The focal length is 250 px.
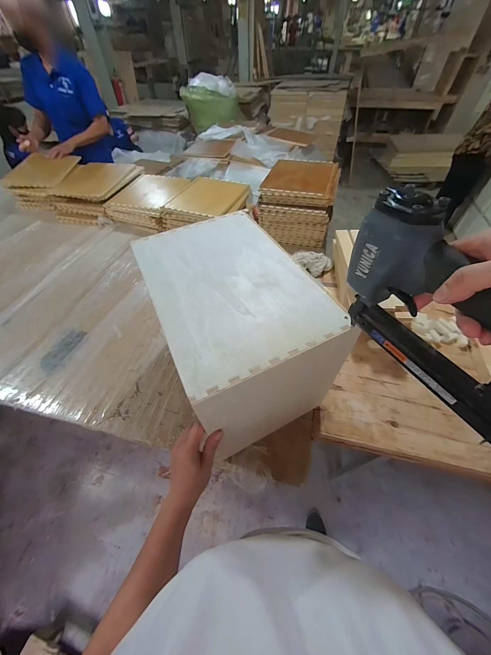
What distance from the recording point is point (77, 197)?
1192mm

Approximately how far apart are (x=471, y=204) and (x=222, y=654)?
2935mm

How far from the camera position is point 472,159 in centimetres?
177.3

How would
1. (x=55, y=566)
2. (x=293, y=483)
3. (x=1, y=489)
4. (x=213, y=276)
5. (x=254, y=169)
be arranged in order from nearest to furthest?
1. (x=213, y=276)
2. (x=293, y=483)
3. (x=55, y=566)
4. (x=1, y=489)
5. (x=254, y=169)

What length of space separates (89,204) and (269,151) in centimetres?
115.1

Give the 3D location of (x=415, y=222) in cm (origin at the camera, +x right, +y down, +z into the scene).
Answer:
(15.1, -9.3, 21.8)

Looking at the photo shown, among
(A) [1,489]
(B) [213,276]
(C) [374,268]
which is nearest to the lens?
(C) [374,268]

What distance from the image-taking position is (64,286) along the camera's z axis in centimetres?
91.5

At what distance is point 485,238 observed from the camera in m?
0.192

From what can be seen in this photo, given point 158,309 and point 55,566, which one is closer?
point 158,309

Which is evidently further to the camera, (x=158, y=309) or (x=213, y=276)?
(x=213, y=276)

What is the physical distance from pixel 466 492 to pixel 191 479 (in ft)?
4.706

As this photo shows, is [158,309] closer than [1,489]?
Yes

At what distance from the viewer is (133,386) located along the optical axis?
0.663m

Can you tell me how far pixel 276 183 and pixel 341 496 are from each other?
143.2 cm

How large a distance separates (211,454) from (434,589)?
4.331 ft

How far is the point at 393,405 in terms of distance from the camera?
2.048 feet

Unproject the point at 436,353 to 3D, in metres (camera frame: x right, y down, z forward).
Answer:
(0.204, 0.028, 0.263)

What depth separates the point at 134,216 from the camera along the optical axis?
1119 millimetres

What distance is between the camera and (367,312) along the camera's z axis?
12.48 inches

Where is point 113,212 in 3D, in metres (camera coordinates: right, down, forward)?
(-0.619, -0.539, 1.149)

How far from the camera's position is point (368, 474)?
3.917 feet

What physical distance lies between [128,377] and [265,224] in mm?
774
